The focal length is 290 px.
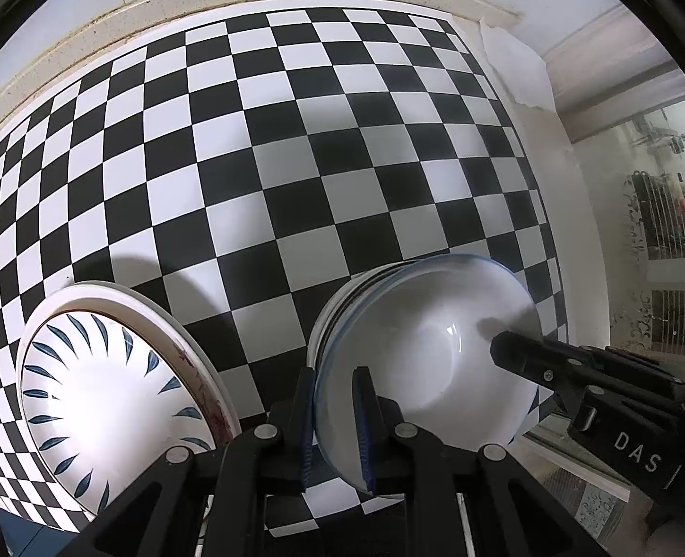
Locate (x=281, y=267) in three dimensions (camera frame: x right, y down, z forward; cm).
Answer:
(-4.2, -0.8, 19.4)

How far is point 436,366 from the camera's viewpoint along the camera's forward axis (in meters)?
0.153

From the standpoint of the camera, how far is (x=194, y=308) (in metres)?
0.179

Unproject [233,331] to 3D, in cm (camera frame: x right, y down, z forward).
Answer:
(-7.4, 3.5, 18.4)

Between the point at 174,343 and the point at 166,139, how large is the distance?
159 mm

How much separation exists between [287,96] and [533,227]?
0.264 metres

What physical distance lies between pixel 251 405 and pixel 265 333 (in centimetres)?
5.4

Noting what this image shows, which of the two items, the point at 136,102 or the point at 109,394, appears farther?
the point at 136,102

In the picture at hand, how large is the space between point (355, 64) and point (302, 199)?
0.153m

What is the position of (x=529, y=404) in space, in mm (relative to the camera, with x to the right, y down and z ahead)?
(106, 68, 127)

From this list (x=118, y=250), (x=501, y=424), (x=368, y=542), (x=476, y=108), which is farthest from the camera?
(x=476, y=108)

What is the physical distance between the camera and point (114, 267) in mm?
166

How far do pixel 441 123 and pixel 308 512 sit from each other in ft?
1.197

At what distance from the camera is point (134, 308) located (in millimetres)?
134

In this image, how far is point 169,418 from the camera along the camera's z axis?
147mm

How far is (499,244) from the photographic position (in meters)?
0.237

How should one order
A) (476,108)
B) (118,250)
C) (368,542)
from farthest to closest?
(476,108) → (368,542) → (118,250)

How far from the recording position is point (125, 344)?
0.140 metres

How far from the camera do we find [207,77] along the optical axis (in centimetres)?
18.7

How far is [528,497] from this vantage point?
42mm

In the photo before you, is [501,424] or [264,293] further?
[264,293]

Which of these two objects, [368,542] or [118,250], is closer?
[118,250]

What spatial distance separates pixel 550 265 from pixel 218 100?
13.93 inches
